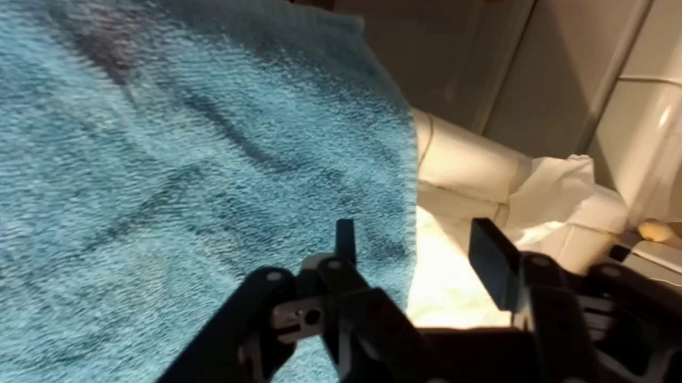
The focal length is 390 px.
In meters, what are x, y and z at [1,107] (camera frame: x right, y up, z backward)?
(-0.123, 0.032, -0.141)

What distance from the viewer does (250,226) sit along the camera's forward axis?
20.4 cm

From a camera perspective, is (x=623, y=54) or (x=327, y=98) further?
(x=623, y=54)

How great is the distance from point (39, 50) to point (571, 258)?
16.73 inches

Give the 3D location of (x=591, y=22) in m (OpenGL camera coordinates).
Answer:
(0.291, 0.203, -0.460)

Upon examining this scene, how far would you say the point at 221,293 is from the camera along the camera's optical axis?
20.8 cm

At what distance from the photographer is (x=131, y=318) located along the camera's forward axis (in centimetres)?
19.0

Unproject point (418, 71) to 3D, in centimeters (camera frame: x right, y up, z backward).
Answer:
(13.5, 22.2, -70.5)

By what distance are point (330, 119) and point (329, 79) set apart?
20mm

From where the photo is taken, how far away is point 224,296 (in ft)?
0.686

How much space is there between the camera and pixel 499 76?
556 mm

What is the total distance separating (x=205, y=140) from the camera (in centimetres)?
17.8

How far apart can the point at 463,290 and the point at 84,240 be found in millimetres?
235

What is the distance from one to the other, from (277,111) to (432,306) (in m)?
0.183

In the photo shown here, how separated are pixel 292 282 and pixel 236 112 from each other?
0.097 m

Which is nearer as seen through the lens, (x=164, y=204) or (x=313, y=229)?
(x=164, y=204)

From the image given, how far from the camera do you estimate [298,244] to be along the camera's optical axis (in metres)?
0.222

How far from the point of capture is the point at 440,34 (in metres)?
0.674

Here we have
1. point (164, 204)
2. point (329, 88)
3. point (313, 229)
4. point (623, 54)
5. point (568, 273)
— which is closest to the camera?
point (568, 273)

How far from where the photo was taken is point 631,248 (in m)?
0.396

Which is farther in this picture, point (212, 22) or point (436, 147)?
point (436, 147)

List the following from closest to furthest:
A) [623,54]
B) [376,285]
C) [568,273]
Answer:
[568,273]
[376,285]
[623,54]

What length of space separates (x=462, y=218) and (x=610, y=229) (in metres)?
0.213
